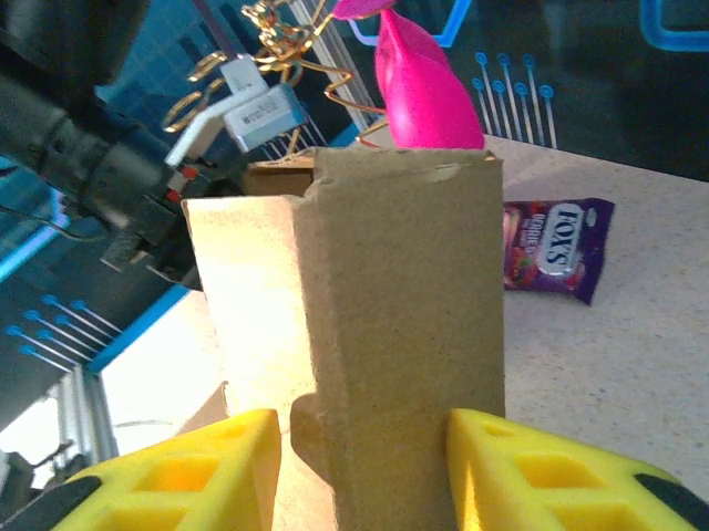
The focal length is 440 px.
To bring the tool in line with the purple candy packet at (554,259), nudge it right.
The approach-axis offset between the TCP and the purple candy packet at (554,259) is 32.8 cm.
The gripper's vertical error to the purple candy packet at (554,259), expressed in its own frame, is 11.1 cm down.
